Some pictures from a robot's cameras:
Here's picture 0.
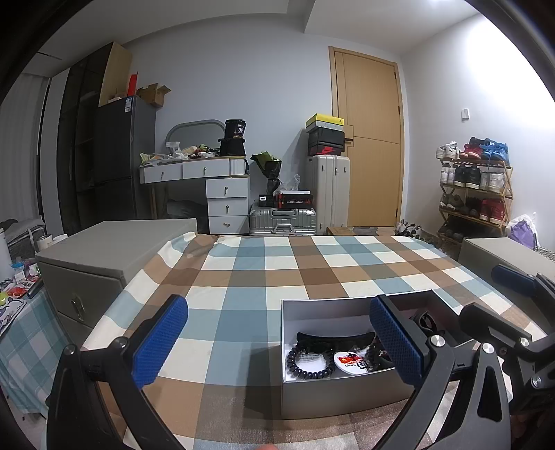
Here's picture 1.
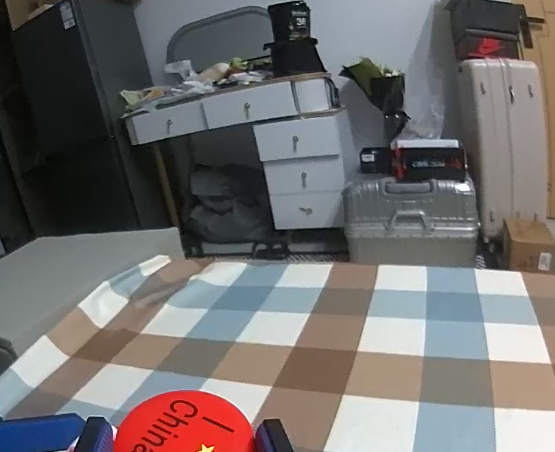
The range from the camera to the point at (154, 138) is 186.5 centimeters.
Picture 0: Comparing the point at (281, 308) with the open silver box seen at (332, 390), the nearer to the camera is the open silver box seen at (332, 390).
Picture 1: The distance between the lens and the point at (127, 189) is 195.2 centimeters.
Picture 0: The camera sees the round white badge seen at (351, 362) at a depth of 17.3 centimeters.
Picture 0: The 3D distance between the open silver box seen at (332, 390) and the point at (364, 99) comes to 255.4 centimeters.
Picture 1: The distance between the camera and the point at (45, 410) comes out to 33.8 centimeters.
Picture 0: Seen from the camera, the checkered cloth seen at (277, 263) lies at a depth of 43.4 centimeters.
